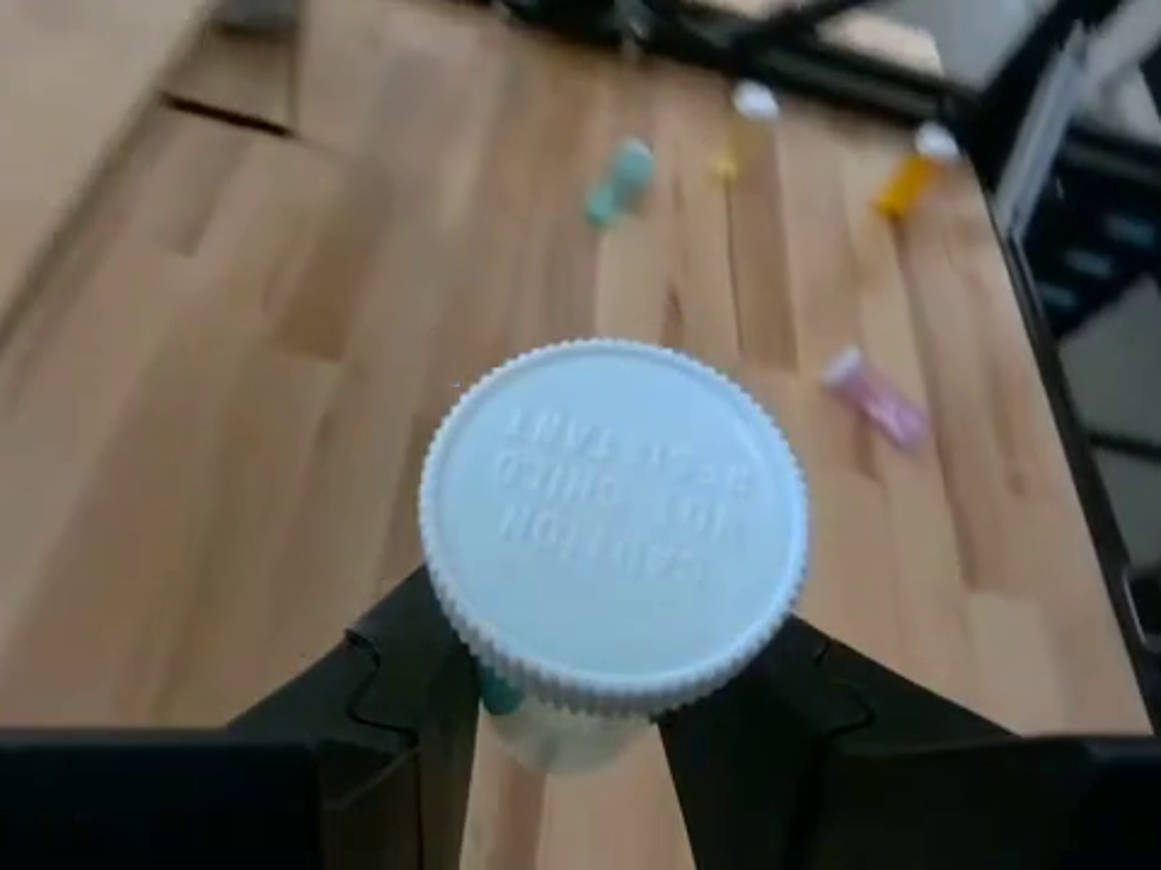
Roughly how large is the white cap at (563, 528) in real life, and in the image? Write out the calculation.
True span ≈ 3.2 cm
Edge pixels: (422, 528), (806, 528)
Span in pixels = 806 − 422 = 384 px
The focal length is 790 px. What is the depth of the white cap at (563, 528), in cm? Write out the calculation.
Depth = focal length × true span / span in pixels = 790 × 3.2 / 384 = 6.6 cm
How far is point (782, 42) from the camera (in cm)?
60.9
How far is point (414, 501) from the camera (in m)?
0.374
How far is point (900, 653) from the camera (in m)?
0.391
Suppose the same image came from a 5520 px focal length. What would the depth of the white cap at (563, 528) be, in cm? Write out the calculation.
Depth = focal length × true span / span in pixels = 5520 × 3.2 / 384 = 46.0 cm
